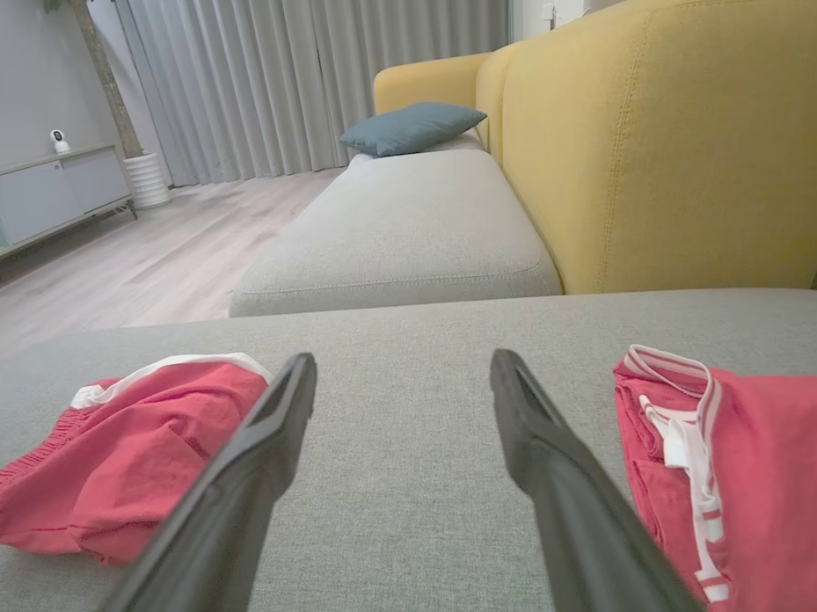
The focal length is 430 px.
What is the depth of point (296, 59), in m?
3.347
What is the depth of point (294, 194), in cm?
296.7
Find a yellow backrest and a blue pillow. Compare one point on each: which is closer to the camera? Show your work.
Yellow backrest: pixel (680, 120), depth ≈ 47.7 cm
Blue pillow: pixel (410, 129), depth ≈ 164.2 cm
Depths: 47.7 < 164.2
Closer: yellow backrest
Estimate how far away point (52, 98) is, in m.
2.663
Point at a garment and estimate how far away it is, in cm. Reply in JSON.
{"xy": [85, 494], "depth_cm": 25.0}
